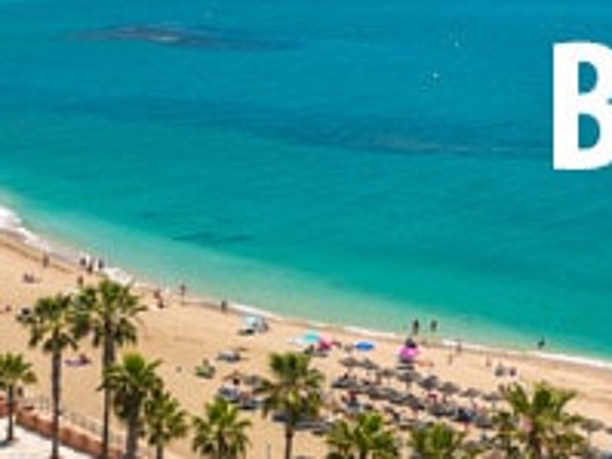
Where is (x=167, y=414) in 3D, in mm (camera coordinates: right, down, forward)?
(-4618, 6195, 60960)

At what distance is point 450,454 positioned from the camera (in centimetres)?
5663

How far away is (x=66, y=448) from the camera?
74.7 m

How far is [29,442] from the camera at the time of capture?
75250mm

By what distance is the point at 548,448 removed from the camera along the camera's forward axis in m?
53.5

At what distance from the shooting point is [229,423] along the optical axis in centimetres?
6018

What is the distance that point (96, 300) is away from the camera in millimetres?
69454

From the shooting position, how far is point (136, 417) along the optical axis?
60716mm

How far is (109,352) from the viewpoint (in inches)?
2747

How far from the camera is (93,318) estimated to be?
6933cm

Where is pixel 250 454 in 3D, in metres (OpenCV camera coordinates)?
(-2.38, 9.74, 78.48)

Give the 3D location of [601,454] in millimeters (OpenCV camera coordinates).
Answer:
(12859, 9782, 77839)
